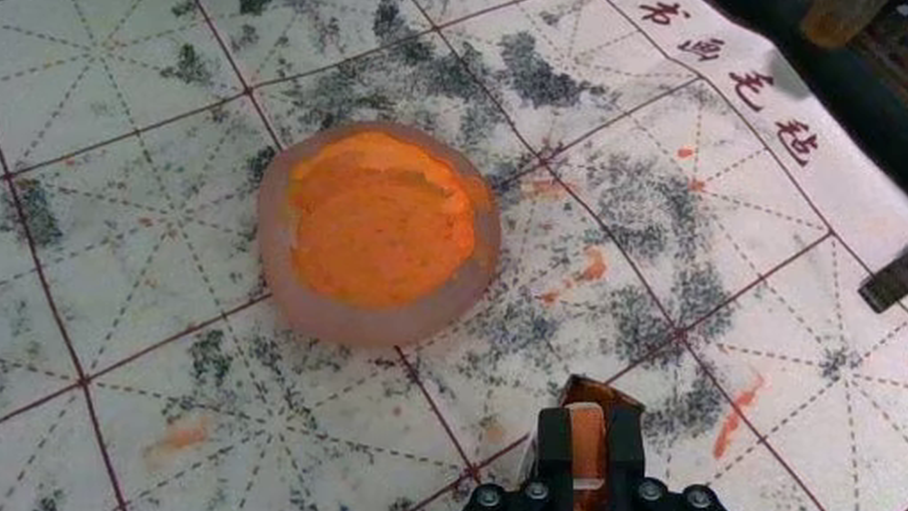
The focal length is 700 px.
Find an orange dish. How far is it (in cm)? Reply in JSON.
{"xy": [378, 219], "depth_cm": 27.9}
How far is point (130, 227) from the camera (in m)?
0.275
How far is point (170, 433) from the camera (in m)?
0.236
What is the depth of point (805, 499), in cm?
25.5
